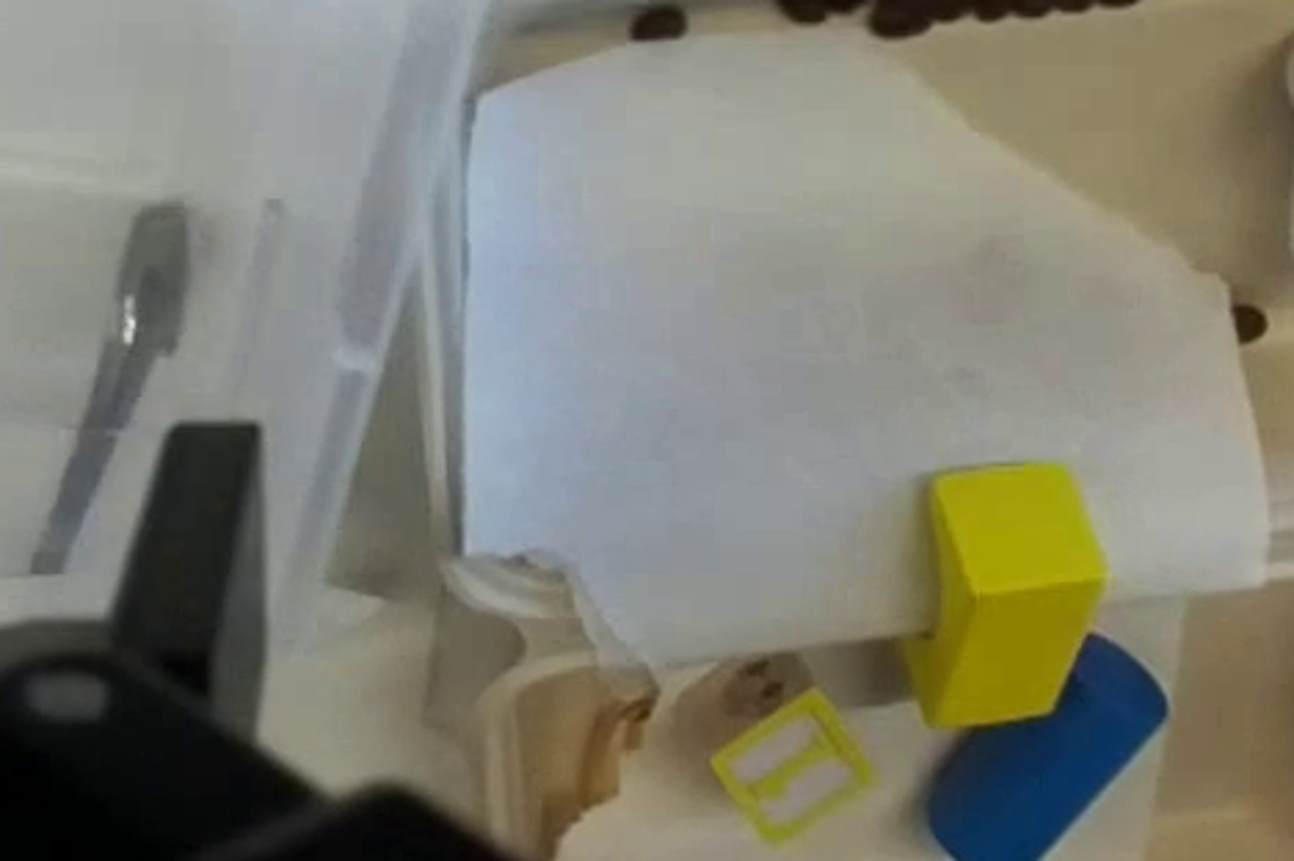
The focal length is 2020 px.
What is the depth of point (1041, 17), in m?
0.400
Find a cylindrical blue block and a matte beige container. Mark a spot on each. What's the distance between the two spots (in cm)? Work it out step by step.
Cylindrical blue block: at (1044, 779), depth ≈ 47.6 cm
Matte beige container: at (1196, 120), depth ≈ 41.9 cm
Difference in the image plane ≈ 15.1 cm
Depth difference = 47.6 - 41.9 = 5.7 cm
Total distance = √(difference in the image plane² + depth difference²) = √(15.1² + 5.7²) = 16.1 cm
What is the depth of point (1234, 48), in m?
0.410
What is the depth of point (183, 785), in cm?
10.7
